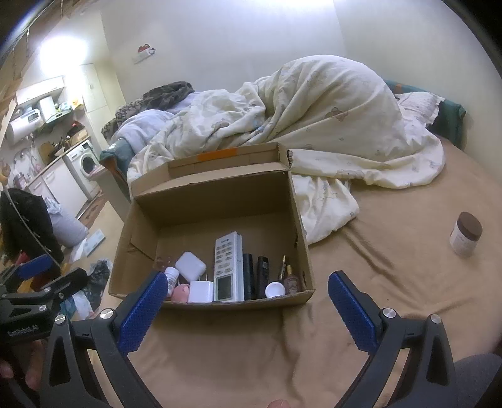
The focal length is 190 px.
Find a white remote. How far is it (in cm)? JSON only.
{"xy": [229, 267], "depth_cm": 28.2}
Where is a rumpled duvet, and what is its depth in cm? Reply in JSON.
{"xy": [314, 119], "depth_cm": 43.3}
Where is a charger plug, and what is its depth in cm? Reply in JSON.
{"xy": [201, 291], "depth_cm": 27.2}
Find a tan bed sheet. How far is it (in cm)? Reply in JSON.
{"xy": [392, 282], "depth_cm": 22.7}
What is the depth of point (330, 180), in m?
0.389
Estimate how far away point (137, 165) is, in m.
0.486
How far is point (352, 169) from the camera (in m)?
0.392
